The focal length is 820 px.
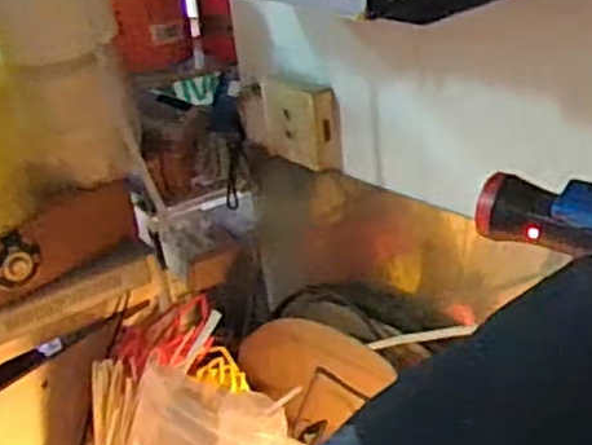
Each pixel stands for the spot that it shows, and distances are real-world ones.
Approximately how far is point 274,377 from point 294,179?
265 millimetres

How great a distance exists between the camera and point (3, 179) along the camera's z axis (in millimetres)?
765

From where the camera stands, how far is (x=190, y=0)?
37.52 inches

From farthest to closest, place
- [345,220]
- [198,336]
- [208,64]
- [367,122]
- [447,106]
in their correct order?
[345,220]
[208,64]
[198,336]
[367,122]
[447,106]

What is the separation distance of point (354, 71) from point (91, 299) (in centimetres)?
38.3

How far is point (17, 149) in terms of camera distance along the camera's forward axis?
0.763 metres

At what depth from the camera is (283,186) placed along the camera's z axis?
1.061m

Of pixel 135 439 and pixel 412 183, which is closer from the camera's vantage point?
pixel 412 183

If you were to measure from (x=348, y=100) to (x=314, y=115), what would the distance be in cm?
3.9

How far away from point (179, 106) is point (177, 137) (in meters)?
0.036

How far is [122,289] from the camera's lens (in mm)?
934

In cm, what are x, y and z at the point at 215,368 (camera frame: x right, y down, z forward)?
(-8.8, 15.8, 89.5)

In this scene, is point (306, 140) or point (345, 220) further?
point (345, 220)

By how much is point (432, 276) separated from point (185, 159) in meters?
0.350

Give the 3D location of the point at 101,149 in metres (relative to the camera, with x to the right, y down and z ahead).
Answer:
(-0.195, -0.073, 0.829)

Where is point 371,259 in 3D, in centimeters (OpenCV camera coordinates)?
(9.9, 4.8, 107.6)

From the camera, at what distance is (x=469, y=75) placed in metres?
0.690

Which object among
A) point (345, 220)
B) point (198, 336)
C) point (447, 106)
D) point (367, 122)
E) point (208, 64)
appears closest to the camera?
point (447, 106)

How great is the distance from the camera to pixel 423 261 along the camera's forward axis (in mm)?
1069

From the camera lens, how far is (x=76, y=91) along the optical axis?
80.3cm

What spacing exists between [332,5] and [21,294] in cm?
50.9

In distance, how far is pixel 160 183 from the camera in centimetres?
95.8

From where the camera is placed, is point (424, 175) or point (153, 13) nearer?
point (424, 175)
